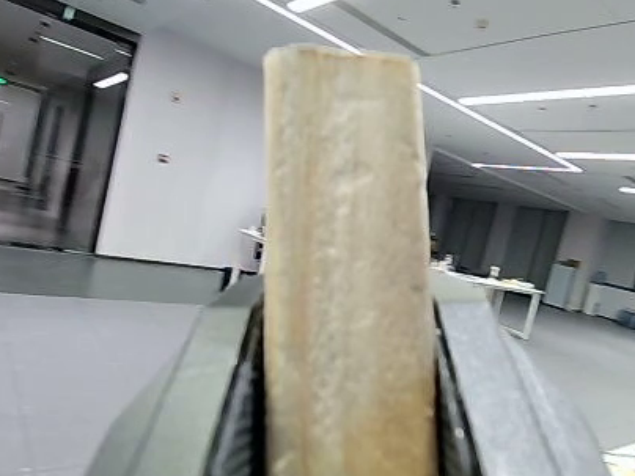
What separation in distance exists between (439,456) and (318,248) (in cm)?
3.3

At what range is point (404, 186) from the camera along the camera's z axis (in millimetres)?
69

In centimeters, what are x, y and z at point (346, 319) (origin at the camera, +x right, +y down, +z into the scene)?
(0.4, 1.1, 6.4)

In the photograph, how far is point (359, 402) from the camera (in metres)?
0.06

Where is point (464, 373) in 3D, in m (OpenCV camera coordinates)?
(0.019, 0.018, 0.059)

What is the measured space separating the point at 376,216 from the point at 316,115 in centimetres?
1.7

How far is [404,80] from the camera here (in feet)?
0.24

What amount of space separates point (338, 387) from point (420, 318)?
0.048ft

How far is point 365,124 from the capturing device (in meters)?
0.07

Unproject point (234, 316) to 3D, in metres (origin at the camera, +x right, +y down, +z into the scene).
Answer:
(-0.012, 0.012, 0.074)

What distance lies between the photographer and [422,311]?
6.5 cm

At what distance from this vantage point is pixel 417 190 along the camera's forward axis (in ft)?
0.23

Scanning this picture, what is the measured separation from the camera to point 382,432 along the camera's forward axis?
0.202 feet

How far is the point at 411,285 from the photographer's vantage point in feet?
0.22

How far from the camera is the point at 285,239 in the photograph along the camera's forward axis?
0.223 ft
